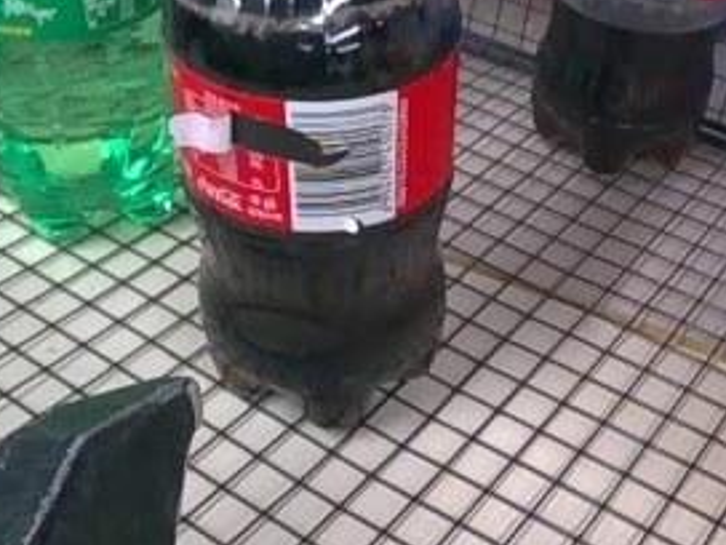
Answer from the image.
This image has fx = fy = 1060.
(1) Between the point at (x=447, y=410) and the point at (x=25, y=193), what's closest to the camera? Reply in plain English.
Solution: Checking the point at (x=447, y=410) against the point at (x=25, y=193), the one with less depth is the point at (x=447, y=410).
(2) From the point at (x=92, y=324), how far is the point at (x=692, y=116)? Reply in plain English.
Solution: The distance from the point at (x=92, y=324) to the point at (x=692, y=116) is 0.209 m.
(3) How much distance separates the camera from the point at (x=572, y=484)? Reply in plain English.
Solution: As far as I can tell, the point at (x=572, y=484) is 0.254 m from the camera.
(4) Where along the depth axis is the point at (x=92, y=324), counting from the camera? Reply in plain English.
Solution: Looking through the camera, the point at (x=92, y=324) is about 0.296 m away.
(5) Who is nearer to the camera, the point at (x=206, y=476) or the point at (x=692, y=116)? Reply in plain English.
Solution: Depth-wise, of the point at (x=206, y=476) and the point at (x=692, y=116), the nearer is the point at (x=206, y=476).
